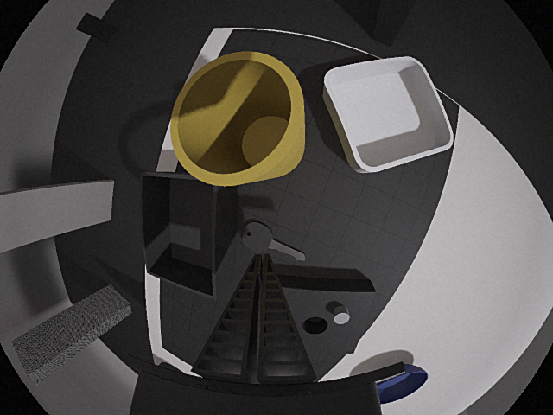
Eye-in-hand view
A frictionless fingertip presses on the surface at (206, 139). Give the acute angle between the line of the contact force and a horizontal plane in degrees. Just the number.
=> 2
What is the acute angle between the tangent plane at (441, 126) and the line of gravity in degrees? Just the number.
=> 0
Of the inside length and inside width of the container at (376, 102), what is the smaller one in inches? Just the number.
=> 3
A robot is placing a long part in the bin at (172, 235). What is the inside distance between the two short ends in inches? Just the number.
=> 3
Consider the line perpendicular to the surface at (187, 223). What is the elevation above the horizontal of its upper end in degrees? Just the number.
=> 90
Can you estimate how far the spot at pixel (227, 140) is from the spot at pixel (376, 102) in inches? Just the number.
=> 5
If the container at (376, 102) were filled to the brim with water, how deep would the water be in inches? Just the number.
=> 1
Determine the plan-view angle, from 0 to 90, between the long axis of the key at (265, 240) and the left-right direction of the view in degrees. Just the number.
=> 23
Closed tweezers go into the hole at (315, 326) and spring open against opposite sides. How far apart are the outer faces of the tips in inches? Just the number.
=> 1
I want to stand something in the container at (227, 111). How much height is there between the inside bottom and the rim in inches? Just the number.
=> 3
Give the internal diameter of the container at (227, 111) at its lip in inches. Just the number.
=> 2
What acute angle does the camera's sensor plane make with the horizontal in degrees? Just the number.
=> 14
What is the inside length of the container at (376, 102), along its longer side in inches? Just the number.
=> 3
